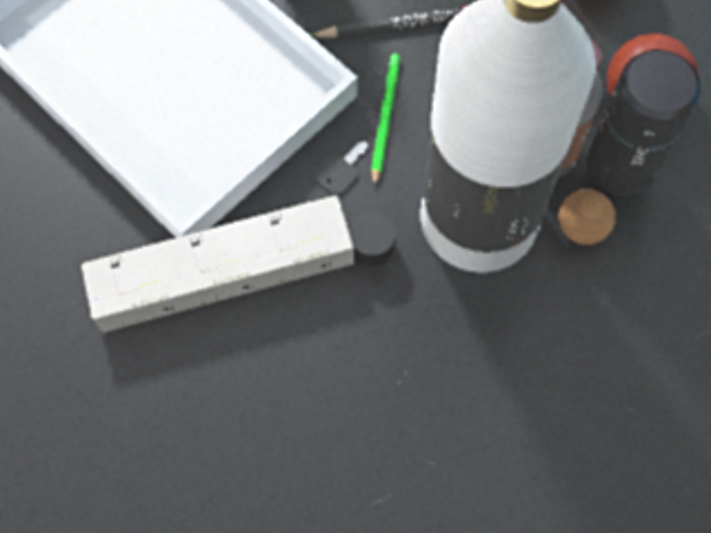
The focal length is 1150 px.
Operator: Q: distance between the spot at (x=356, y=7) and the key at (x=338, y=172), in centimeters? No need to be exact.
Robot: It comes to 15cm.
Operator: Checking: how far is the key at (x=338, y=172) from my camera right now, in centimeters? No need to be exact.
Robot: I'd estimate 87cm.
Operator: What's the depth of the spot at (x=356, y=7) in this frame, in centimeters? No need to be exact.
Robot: Approximately 93cm.
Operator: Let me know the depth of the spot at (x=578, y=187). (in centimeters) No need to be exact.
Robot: It's about 87cm away.
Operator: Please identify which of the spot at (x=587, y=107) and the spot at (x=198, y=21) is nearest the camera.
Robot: The spot at (x=587, y=107) is closer.
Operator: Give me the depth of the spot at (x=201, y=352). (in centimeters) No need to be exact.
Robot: About 83cm.
